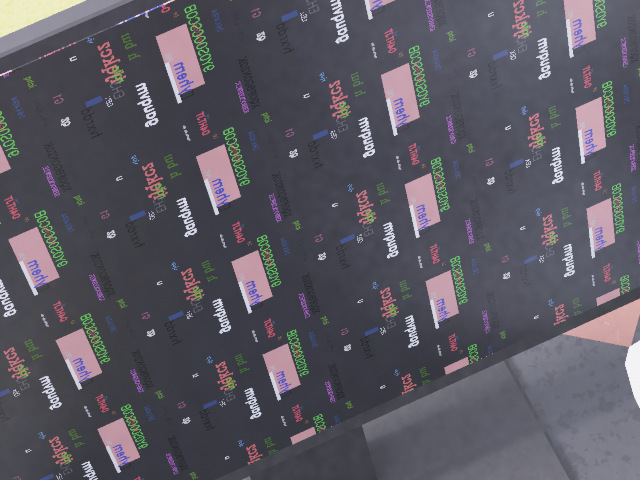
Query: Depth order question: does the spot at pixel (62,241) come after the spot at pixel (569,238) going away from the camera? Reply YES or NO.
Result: NO
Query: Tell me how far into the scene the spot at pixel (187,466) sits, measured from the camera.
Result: 110.6 cm
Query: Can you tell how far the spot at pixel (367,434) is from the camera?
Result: 123.0 cm
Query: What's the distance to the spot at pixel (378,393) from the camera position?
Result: 112.4 cm
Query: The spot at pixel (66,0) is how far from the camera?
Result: 136.9 cm
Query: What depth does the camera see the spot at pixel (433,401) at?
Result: 123.4 cm
